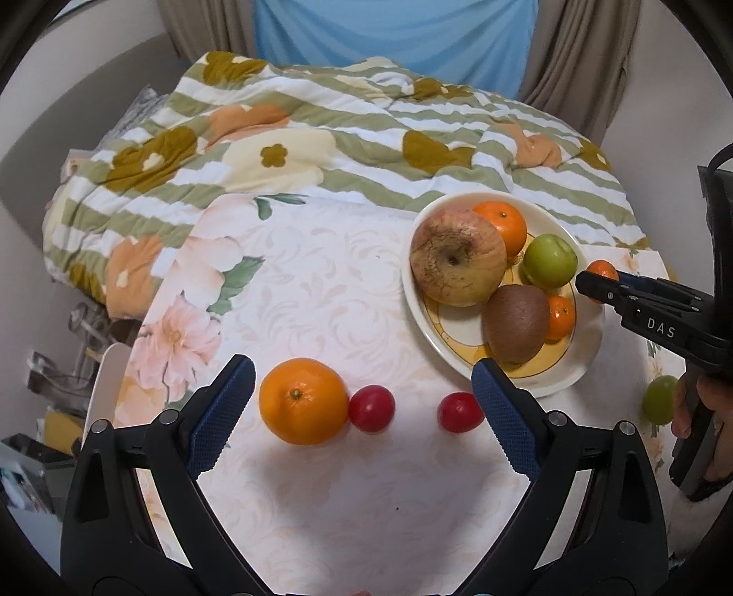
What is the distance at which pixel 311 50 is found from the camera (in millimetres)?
1028

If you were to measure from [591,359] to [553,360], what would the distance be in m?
0.036

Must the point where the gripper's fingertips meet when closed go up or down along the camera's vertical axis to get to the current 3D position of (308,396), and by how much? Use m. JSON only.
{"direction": "down", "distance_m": 0.032}

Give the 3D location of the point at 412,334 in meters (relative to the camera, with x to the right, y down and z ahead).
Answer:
(0.037, 0.043, 0.217)

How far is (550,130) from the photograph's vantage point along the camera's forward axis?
0.741 meters

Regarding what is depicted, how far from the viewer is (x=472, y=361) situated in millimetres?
198

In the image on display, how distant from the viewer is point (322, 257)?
254 mm

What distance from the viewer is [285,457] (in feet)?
0.551

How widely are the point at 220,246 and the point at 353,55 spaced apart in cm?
130.6

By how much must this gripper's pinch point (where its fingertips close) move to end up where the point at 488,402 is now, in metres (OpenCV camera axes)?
(0.047, 0.012, -0.038)

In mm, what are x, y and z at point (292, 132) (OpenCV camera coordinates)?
(-172, -354, 596)

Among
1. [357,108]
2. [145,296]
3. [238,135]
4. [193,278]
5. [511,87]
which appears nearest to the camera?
[193,278]

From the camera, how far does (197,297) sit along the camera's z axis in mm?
231

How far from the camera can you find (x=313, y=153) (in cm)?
58.9

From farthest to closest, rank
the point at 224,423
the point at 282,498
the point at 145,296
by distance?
the point at 145,296 > the point at 282,498 > the point at 224,423

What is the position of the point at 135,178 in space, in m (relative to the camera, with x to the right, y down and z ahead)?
(-0.659, -0.292, 0.572)

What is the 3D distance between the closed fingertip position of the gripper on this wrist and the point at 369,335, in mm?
87

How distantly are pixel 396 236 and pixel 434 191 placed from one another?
0.271 m

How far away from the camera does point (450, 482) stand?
0.518ft

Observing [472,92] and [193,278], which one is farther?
[472,92]

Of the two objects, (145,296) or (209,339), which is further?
(145,296)

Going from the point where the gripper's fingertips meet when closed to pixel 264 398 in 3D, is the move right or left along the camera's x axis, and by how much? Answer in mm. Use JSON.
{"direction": "left", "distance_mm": 61}

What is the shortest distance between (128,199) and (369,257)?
749 mm

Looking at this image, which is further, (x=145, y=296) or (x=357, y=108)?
(x=357, y=108)

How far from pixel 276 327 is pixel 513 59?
1.489 metres

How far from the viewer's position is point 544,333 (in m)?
0.174

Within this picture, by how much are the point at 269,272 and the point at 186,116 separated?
33.71 inches
